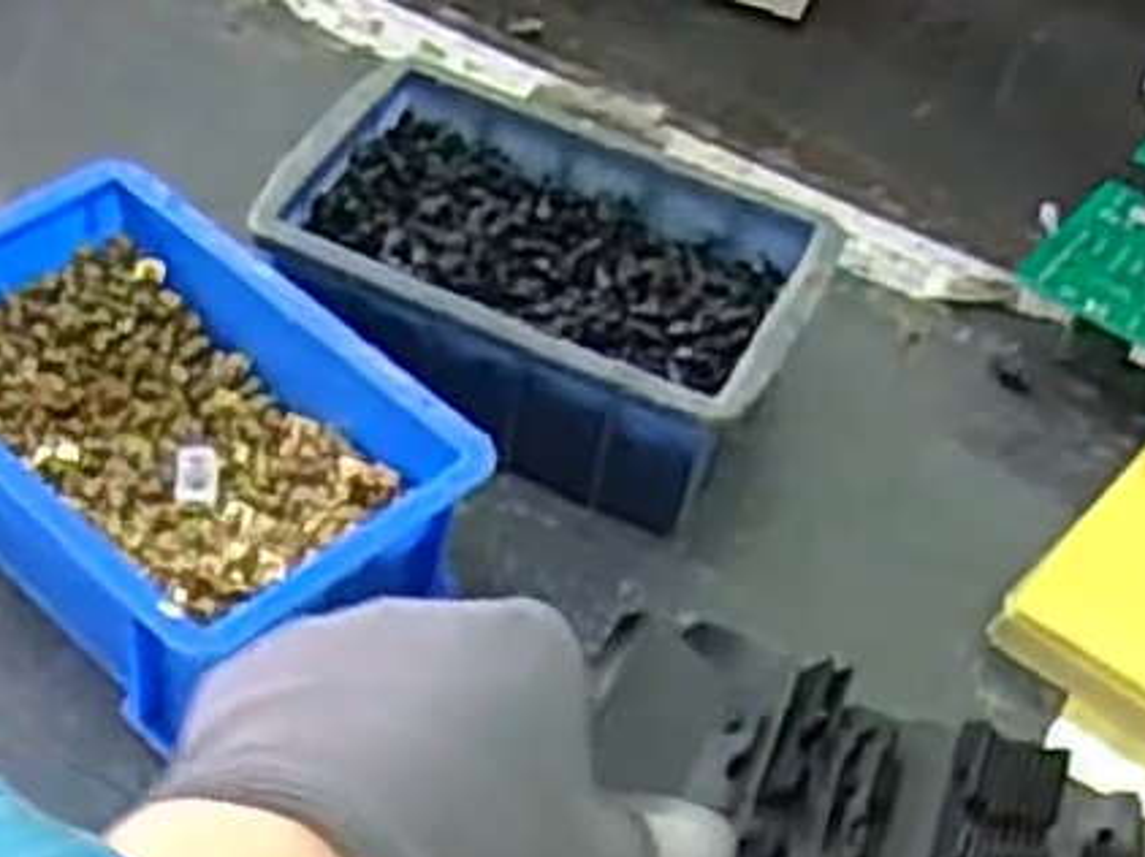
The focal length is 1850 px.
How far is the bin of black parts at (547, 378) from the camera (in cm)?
52.5
